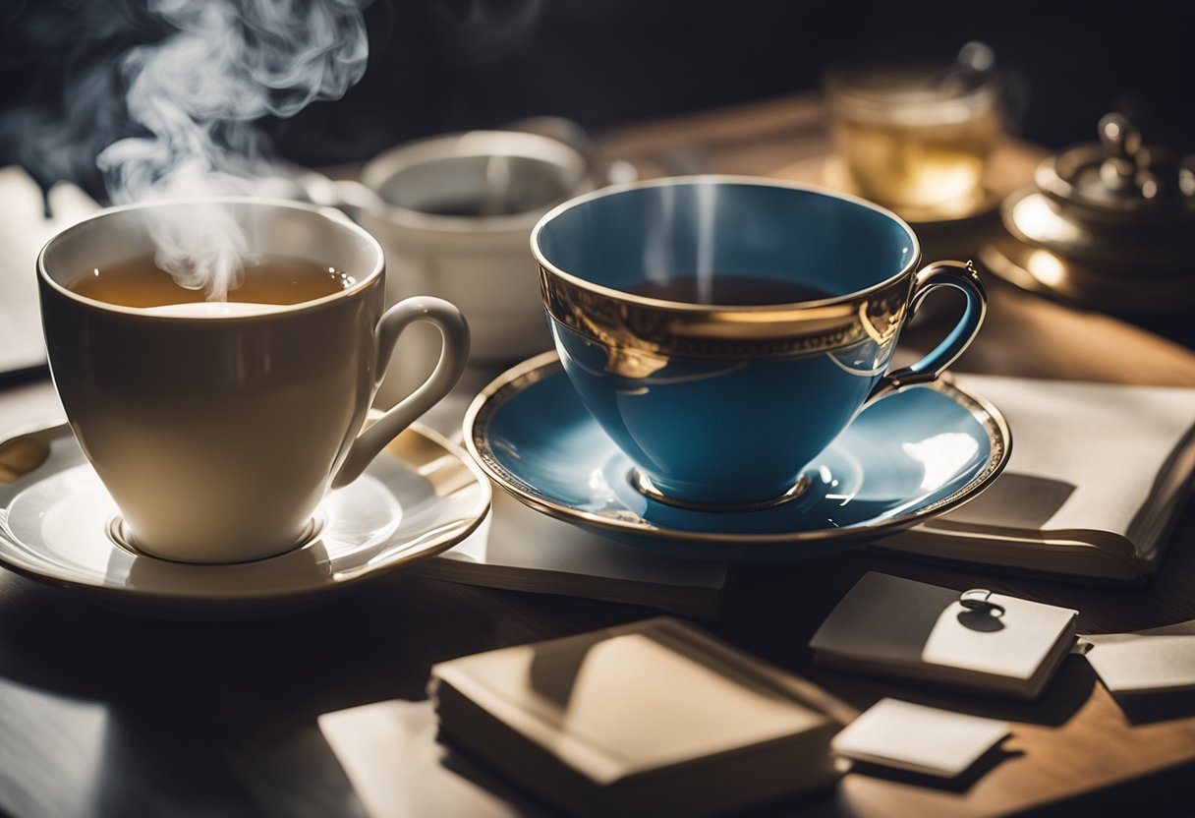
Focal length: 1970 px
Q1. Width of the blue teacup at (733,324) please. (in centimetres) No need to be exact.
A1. 9 centimeters

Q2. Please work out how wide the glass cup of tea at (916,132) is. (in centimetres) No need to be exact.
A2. 7 centimeters

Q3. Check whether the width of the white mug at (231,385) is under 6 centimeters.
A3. no

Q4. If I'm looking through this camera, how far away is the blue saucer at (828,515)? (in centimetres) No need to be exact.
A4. 57 centimeters

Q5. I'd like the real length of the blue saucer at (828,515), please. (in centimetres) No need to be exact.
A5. 16 centimeters

